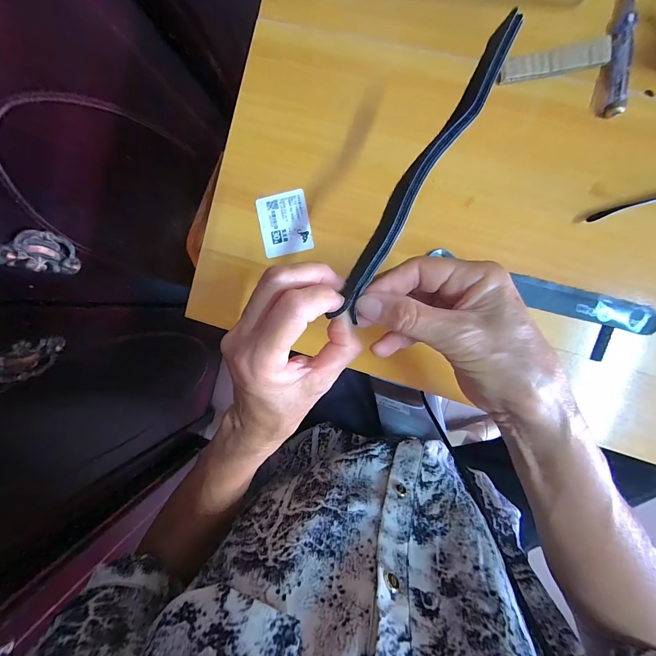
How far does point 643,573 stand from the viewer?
0.650 feet

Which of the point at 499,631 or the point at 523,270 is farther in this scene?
the point at 523,270

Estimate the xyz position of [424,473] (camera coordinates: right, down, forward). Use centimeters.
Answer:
(9.0, 13.5, 29.5)

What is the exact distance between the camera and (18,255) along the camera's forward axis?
0.995 ft

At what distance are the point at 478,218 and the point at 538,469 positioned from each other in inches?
8.39

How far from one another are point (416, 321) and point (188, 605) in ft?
0.659

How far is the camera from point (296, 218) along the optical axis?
1.040 ft

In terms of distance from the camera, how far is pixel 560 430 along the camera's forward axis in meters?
0.169

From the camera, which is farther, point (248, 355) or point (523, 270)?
point (523, 270)

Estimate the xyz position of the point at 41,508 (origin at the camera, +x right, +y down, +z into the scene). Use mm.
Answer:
(-355, 224, 396)

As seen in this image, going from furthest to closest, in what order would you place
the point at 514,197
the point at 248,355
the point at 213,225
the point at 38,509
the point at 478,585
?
1. the point at 38,509
2. the point at 213,225
3. the point at 514,197
4. the point at 478,585
5. the point at 248,355

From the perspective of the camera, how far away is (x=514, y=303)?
172 millimetres

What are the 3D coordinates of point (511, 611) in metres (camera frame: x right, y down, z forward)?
(0.116, 0.178, 0.198)

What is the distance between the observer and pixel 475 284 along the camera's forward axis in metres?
0.179

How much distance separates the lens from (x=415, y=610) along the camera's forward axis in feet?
0.643

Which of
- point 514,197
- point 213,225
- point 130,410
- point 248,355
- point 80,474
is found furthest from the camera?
point 130,410

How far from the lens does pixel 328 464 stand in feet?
0.948

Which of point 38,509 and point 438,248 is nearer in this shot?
point 438,248

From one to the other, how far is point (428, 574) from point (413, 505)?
47 millimetres

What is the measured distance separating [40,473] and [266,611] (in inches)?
15.39

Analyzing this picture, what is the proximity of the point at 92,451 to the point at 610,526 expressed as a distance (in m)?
0.574

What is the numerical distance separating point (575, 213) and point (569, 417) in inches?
8.16

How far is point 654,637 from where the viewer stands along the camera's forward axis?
203mm
